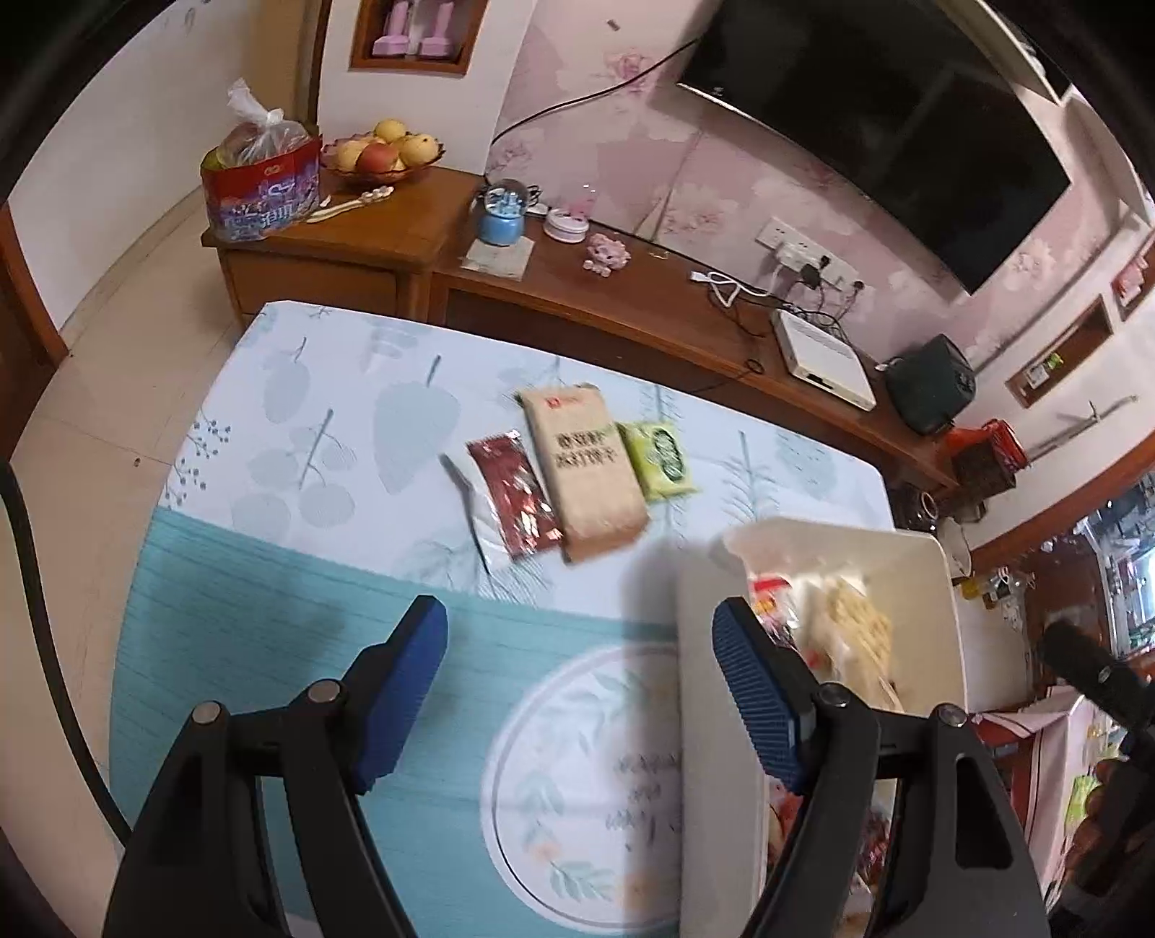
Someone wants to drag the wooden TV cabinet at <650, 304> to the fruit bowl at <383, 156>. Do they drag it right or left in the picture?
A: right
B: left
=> B: left
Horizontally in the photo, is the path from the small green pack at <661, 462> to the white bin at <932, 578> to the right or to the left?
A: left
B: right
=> B: right
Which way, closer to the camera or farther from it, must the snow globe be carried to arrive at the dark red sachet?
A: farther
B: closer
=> B: closer
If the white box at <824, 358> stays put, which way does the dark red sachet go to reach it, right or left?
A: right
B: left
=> A: right
